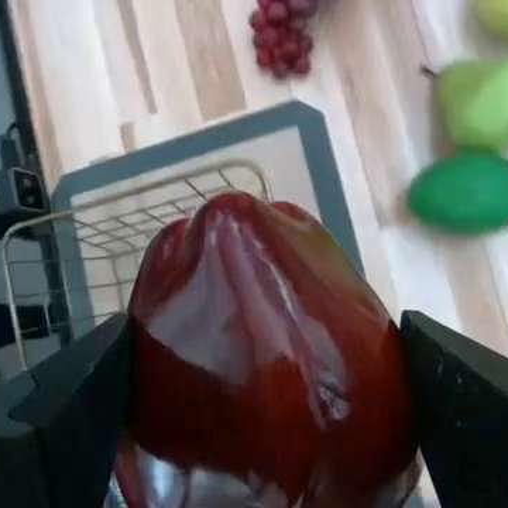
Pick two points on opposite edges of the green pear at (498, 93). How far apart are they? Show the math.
Physical span ~ 6.6 cm
Endpoints: (496, 60), (502, 149)
Span in pixels = sqrt((502 - 496)**2 + (149 - 60)**2) = 89 px
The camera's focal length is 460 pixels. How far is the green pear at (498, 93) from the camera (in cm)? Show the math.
Depth = focal length * physical span / span in pixels = 460 * 6.6 / 89 = 34.1 cm
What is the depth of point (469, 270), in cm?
39.1
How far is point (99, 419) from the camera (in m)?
0.08
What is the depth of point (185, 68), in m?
0.47
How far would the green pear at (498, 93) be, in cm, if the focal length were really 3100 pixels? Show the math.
Depth = focal length * physical span / span in pixels = 3100 * 6.6 / 89 = 229.9 cm
